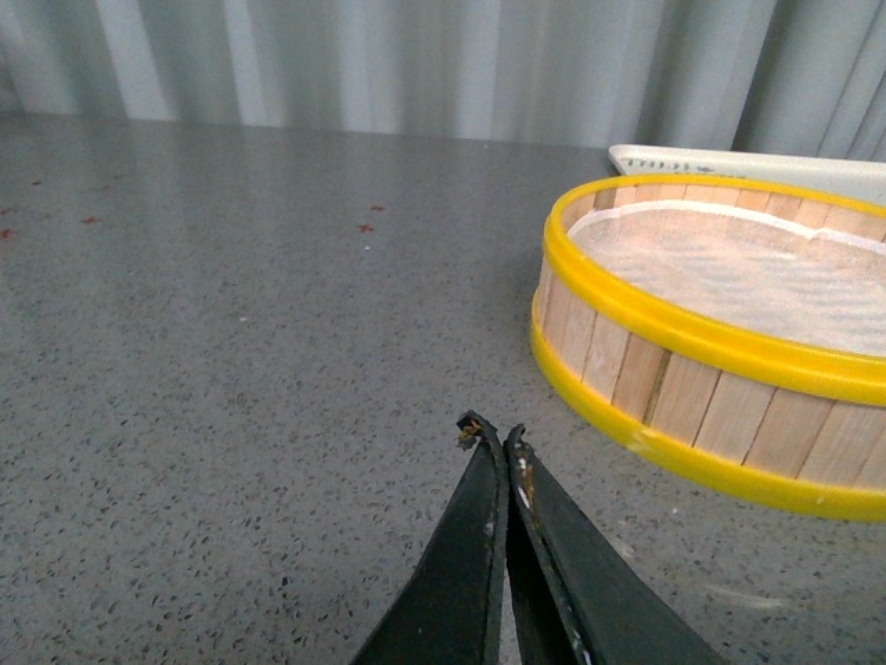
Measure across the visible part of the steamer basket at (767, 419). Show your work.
Actual size ≈ 13.0 cm
Edges: (531, 341), (840, 349)
Apparent size = sqrt((840 - 531)^2 + (349 - 341)^2) = 309 px
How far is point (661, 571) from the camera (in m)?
0.182
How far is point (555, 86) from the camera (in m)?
0.692
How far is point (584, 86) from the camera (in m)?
0.678
